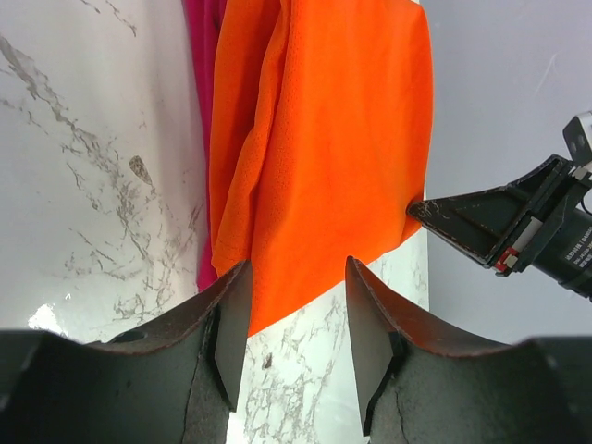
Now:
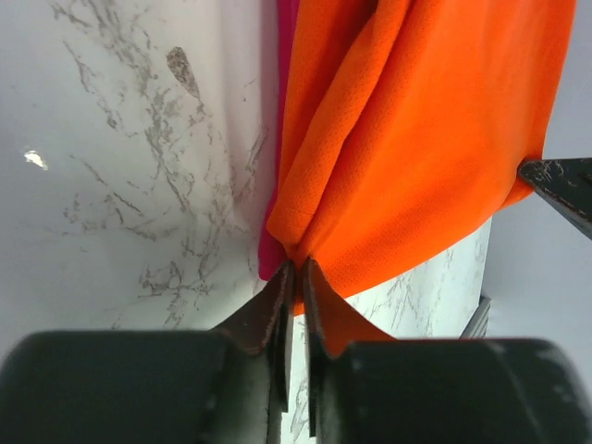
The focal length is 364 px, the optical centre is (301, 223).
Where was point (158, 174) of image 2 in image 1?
[125, 235]
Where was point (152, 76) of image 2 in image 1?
[120, 175]
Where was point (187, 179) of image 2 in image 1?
[145, 238]
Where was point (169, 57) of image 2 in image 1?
[131, 163]
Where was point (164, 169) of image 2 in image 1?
[129, 232]
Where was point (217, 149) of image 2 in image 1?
[166, 216]
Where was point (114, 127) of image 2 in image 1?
[96, 208]
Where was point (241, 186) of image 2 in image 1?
[186, 239]
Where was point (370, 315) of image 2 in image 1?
[309, 338]
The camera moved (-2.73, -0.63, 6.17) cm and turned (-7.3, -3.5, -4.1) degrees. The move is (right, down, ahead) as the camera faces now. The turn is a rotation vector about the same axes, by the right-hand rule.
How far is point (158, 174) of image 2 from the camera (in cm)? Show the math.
In image 1: (125, 235)
Lens distortion: small
Without the rotation = (125, 235) rotated by (7.3, 3.5, 4.1) degrees = (152, 177)
Parallax in x = 152 - 158 = -6 px, too small to triangulate
Depth by eye ≈ 11.0 cm
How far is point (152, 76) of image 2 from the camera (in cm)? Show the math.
In image 1: (120, 175)
Lens distortion: small
Without the rotation = (120, 175) rotated by (7.3, 3.5, 4.1) degrees = (148, 117)
Parallax in y = 117 - 76 = 41 px
Pixels from centre = 117 - 223 = -106 px
Depth = (focal length · move down - pixels from centre · move ahead) / parallax = (364 · (-0.63) - (-106) · 6.17) / 41 = (-229.32 - (-654.02)) / 41 = 424.7 / 41 = 10.4 cm
